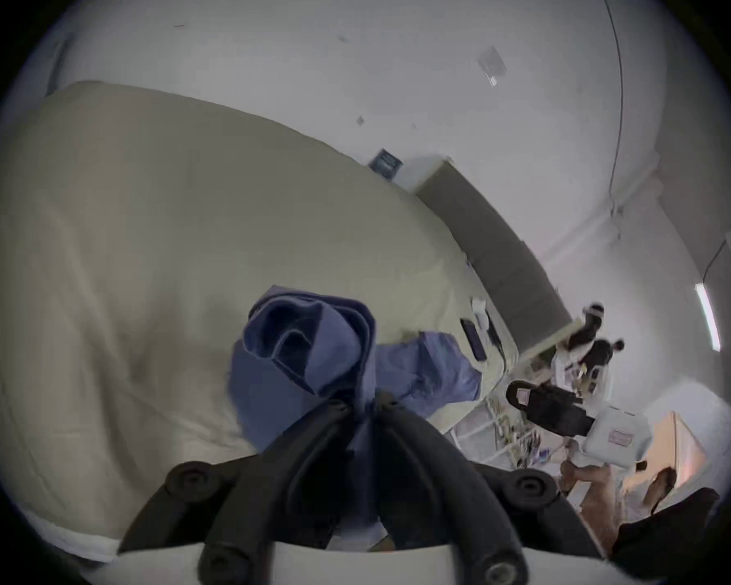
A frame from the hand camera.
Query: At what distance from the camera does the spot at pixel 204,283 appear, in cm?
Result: 24.8
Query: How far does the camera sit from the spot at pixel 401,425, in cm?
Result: 7.5
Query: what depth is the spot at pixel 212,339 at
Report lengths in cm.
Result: 22.1
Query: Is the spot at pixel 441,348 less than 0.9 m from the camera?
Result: yes
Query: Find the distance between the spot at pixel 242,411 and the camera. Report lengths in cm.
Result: 19.7
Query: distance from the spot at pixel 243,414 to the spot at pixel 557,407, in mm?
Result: 340
